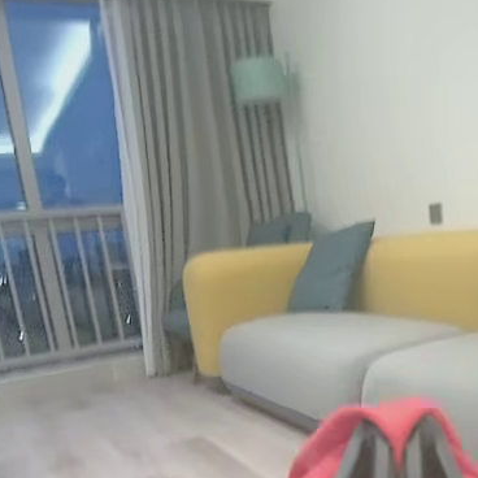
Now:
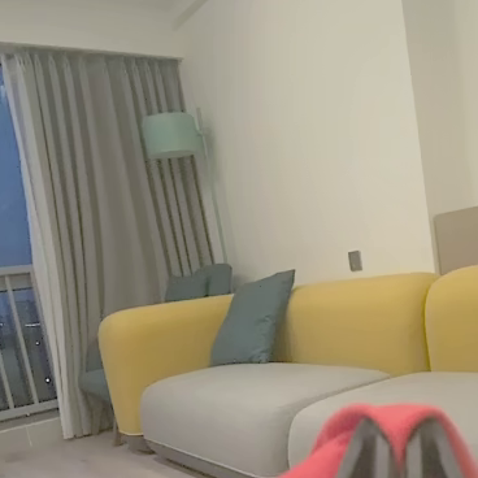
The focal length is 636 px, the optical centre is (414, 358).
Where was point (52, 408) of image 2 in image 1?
[137, 345]
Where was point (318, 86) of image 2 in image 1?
[407, 32]
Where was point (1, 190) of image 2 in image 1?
[95, 131]
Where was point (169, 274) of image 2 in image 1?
[251, 220]
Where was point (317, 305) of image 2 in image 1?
[395, 257]
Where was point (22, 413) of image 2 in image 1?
[109, 349]
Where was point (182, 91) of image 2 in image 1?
[272, 35]
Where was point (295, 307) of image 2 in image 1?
[373, 258]
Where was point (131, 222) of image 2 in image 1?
[216, 167]
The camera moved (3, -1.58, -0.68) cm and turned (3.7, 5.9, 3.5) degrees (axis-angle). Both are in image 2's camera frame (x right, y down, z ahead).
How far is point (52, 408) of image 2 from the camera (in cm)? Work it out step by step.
Match in image 1: (137, 345)
Lens distortion: small
With the camera's turn undone = (137, 345) rotated by (-3.7, -5.9, -3.5) degrees = (56, 406)
Shift in x = 56 − 52 = 4 px, too small to triangulate
Estimated depth ≈ 373.8 cm
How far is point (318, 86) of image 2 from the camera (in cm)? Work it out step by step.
Match in image 1: (407, 32)
Lens distortion: small
With the camera's turn undone = (407, 32) rotated by (-3.7, -5.9, -3.5) degrees = (324, 83)
Shift in x = 324 − 318 = 6 px, too small to triangulate
Estimated depth ≈ 305.2 cm
